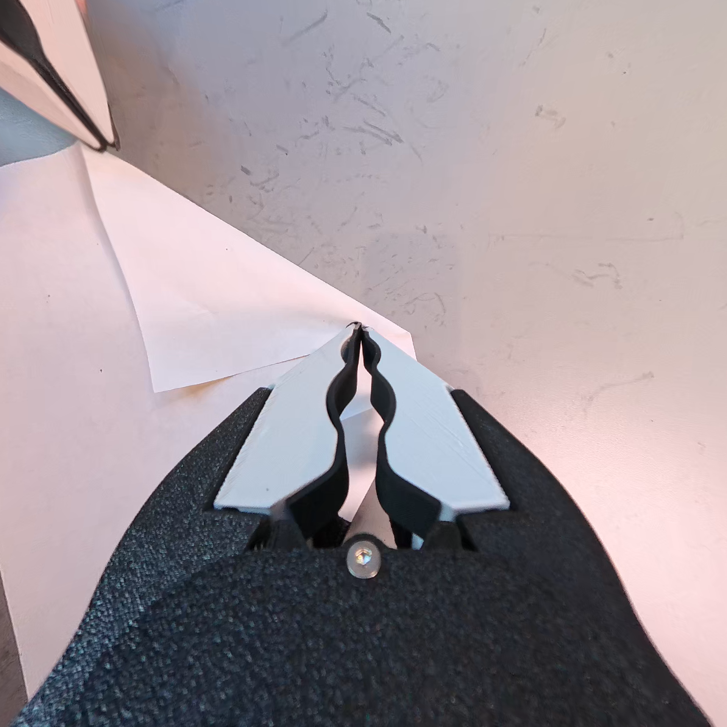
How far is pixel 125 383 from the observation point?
0.494 ft

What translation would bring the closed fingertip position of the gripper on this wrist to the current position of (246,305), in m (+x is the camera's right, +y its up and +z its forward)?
(-0.059, 0.015, 0.001)

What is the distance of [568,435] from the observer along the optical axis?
0.509ft

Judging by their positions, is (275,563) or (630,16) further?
(630,16)

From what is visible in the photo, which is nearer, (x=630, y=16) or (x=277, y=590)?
(x=277, y=590)

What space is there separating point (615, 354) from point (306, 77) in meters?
0.213

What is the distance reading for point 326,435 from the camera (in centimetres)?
8.0

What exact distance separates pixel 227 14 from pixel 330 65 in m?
0.059

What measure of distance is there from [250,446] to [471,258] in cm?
13.8

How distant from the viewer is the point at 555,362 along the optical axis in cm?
15.6

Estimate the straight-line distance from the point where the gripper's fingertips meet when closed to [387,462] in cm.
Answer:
8.8

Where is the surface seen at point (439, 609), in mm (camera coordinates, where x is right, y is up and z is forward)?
(11, -37, 46)

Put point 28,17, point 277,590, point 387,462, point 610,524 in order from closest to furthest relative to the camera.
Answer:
point 277,590 < point 387,462 < point 28,17 < point 610,524

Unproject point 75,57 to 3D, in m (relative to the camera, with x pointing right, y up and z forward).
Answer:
(-0.109, 0.116, 0.116)

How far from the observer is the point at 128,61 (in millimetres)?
154

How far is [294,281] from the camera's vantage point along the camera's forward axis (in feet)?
0.506

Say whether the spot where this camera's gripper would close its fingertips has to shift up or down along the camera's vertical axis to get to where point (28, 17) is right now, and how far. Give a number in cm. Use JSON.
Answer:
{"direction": "up", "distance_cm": 10.3}

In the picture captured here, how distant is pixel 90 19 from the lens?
0.506ft

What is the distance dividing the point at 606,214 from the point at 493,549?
0.182 meters

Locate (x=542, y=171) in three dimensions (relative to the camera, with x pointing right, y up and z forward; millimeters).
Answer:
(93, 99, 158)

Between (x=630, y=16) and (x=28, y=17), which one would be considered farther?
(x=630, y=16)

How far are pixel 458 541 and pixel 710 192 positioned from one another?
0.751ft

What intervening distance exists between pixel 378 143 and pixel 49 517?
0.809ft

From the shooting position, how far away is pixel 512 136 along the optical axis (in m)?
0.158

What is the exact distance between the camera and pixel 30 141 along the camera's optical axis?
5.99 inches

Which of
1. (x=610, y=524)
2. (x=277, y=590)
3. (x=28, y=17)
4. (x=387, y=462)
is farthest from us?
(x=610, y=524)

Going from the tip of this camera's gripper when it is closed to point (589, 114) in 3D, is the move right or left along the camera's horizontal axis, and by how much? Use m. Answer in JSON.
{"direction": "right", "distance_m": 0.118}
